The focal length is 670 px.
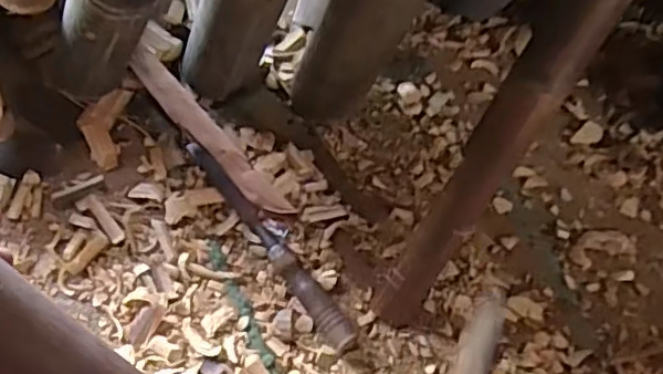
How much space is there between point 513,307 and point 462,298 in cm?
4.3

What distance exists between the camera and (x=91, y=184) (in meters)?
0.62

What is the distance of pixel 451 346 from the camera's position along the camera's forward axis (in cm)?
60.0

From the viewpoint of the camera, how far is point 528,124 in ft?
1.77

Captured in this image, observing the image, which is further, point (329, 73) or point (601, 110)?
point (601, 110)

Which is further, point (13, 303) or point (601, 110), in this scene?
point (601, 110)

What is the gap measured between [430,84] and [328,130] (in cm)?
11.7

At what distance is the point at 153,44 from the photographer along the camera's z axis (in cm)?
68.6

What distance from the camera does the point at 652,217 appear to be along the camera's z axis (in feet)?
2.25

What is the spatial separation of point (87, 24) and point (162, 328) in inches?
10.48

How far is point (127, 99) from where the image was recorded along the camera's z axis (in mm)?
665

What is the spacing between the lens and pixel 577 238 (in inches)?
26.22

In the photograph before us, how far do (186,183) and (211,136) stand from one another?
0.05m

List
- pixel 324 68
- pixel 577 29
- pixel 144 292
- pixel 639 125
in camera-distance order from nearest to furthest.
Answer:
pixel 577 29 < pixel 144 292 < pixel 324 68 < pixel 639 125

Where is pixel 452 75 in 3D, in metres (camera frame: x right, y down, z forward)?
(0.117, -0.110, 0.735)

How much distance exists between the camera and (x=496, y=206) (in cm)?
66.7

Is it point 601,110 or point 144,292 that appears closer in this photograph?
point 144,292

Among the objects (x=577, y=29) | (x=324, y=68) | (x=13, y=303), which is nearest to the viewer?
(x=13, y=303)

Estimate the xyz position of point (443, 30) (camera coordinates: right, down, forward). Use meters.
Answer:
(0.110, -0.159, 0.754)

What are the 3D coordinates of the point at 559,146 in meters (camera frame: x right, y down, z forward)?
(0.215, -0.035, 0.711)

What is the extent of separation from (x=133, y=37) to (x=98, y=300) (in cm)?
23.3

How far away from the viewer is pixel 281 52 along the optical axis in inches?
28.25

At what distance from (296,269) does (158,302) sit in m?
0.13
